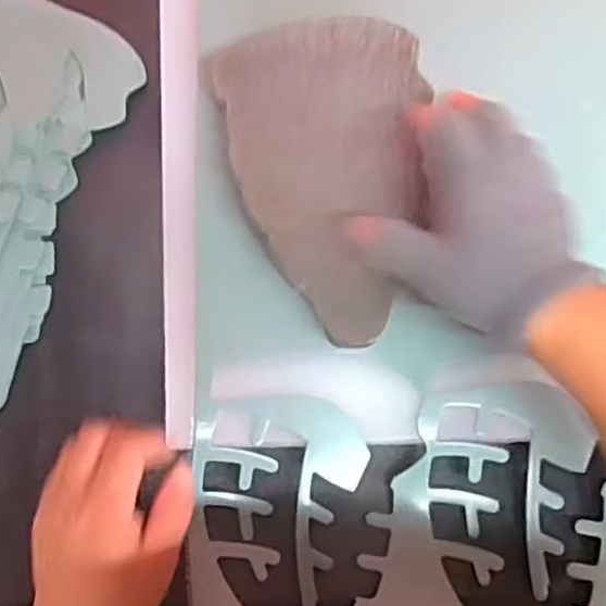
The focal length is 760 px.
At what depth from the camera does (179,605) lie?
40.9 cm

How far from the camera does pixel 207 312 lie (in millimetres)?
456

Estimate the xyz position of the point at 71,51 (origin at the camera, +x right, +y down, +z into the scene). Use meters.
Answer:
(-0.153, -0.160, 0.521)

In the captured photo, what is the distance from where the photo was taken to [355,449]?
0.437 meters

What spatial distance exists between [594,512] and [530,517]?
37 millimetres

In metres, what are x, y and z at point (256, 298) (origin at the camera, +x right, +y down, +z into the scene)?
(-0.029, -0.001, 0.463)

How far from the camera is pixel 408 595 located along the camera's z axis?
427mm

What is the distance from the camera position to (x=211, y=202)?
482 mm

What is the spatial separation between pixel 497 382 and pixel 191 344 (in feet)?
0.585

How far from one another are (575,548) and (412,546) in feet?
0.314

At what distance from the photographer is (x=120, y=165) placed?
0.508 meters

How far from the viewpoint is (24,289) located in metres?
0.462

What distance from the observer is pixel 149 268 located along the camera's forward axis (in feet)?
1.604

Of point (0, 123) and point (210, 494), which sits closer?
point (210, 494)

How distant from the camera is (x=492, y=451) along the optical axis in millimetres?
444

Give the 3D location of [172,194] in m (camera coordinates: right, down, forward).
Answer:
(-0.082, -0.064, 0.483)

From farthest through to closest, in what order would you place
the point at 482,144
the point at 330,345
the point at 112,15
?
the point at 112,15, the point at 330,345, the point at 482,144

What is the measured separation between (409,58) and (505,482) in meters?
0.253

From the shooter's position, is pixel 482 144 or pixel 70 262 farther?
pixel 70 262

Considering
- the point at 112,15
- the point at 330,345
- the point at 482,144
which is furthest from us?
the point at 112,15

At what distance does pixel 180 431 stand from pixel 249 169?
0.155 m

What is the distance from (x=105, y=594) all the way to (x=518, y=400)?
0.841ft

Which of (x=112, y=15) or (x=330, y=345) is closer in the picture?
(x=330, y=345)
